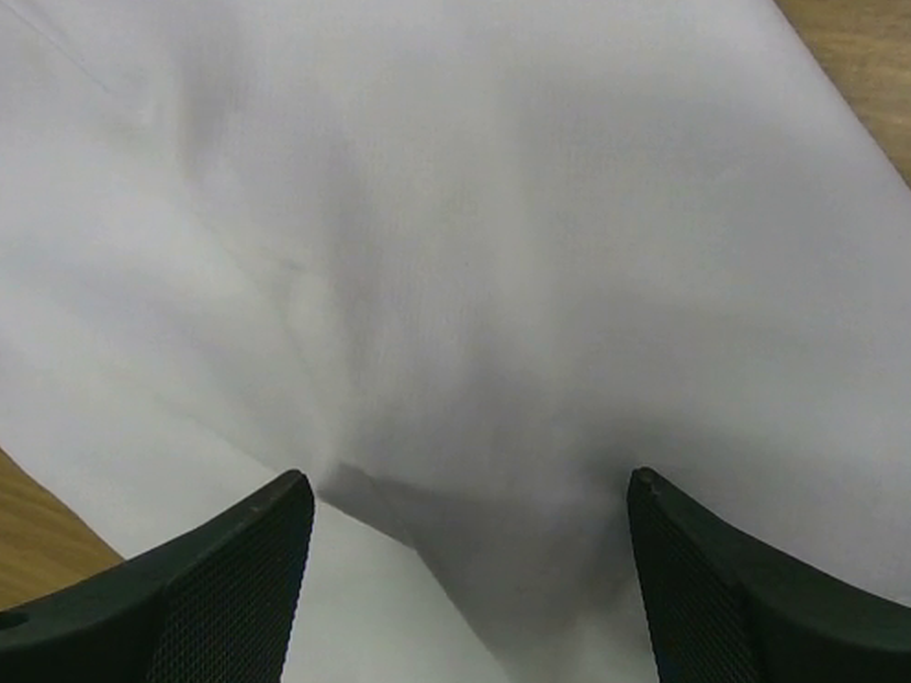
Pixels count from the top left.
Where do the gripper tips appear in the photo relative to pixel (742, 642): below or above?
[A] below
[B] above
[B]
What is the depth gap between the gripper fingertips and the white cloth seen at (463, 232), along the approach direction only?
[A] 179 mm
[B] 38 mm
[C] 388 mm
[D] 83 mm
[B]
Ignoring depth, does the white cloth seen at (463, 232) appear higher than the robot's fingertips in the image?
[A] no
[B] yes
[B]
